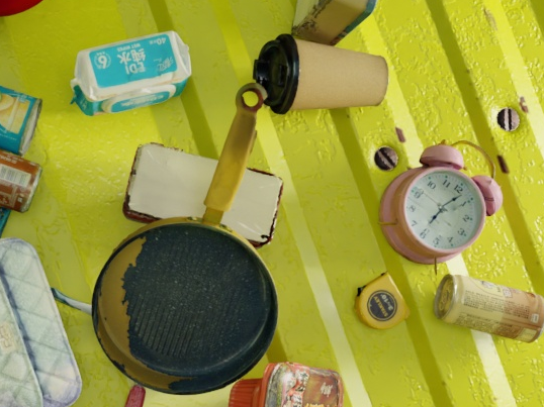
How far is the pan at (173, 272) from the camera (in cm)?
95.5
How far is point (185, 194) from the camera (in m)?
0.98
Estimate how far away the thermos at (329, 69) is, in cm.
107.7
